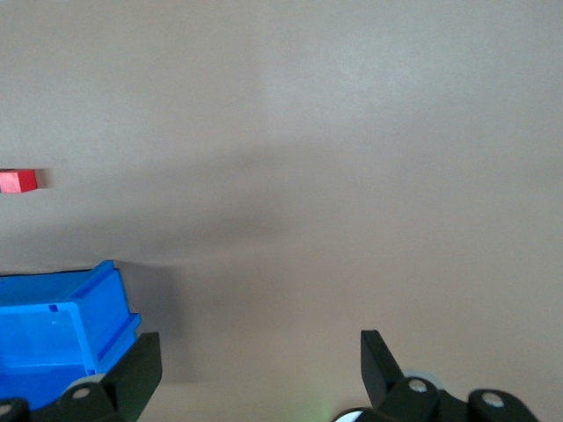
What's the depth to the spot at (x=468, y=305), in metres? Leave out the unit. 0.62
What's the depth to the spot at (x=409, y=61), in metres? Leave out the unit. 0.51
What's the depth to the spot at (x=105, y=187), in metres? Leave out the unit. 0.59
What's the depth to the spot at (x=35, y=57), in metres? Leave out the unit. 0.53
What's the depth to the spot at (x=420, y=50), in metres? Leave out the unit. 0.50
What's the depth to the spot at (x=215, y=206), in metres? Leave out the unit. 0.59
